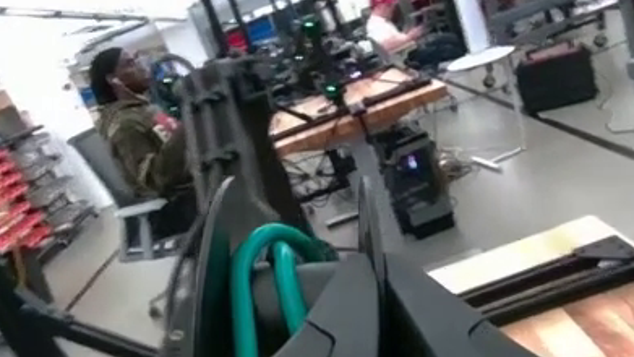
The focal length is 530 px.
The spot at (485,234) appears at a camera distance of 2.59 m.
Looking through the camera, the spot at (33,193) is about 5.01 m away.
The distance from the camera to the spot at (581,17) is 4.93 m.
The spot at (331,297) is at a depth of 0.08 m.
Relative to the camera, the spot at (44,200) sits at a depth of 5.14 m.
